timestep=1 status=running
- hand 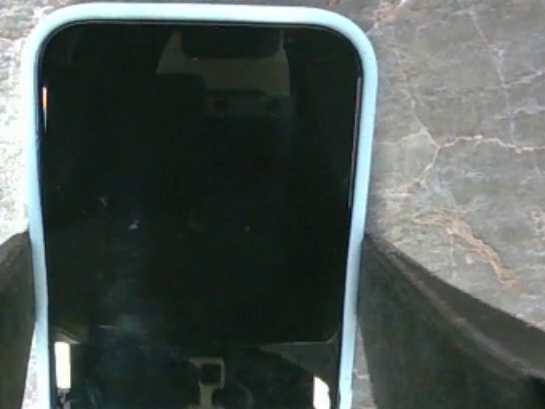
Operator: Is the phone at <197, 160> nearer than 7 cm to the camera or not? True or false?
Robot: false
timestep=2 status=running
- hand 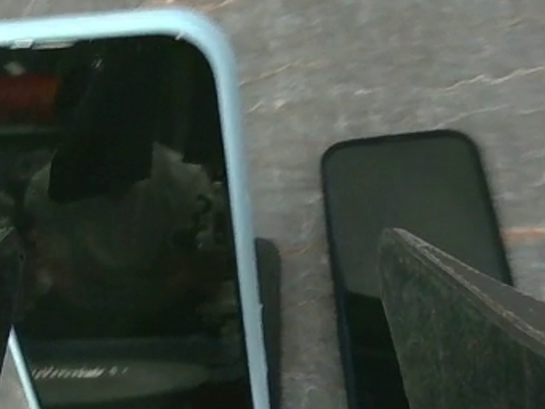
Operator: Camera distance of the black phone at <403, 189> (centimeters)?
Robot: 29.8 cm
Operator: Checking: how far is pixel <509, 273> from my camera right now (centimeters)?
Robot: 27.9 cm
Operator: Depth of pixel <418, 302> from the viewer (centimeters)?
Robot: 12.9 cm
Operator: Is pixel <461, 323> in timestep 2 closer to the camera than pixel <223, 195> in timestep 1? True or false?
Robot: true
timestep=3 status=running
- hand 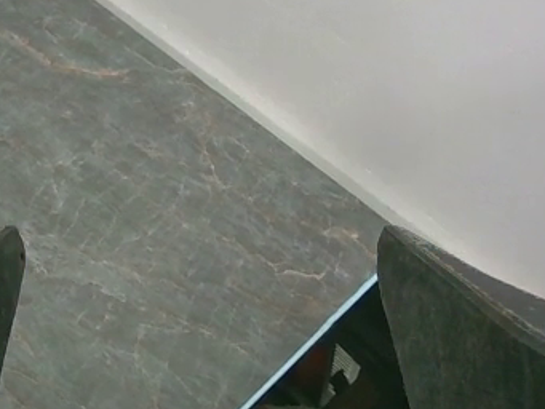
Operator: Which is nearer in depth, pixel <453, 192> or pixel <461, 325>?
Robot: pixel <461, 325>
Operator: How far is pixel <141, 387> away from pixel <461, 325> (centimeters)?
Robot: 35.3 cm
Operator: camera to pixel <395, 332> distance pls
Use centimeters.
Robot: 14.4 cm
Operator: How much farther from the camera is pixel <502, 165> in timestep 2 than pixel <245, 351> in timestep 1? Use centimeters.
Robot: 15.1 cm
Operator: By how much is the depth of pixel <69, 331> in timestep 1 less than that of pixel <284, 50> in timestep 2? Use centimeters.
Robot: 19.9 cm
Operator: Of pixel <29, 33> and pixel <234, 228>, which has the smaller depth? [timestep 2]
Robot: pixel <29, 33>
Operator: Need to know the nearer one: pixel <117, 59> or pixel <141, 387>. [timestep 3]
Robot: pixel <141, 387>
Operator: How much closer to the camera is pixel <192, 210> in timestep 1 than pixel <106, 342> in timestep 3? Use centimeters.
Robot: 28.8 cm
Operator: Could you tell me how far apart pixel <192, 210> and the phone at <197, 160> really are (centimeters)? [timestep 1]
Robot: 1.2 cm
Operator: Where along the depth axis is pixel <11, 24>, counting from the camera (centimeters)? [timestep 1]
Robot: 13.3 cm
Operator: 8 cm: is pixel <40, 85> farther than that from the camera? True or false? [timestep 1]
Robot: true
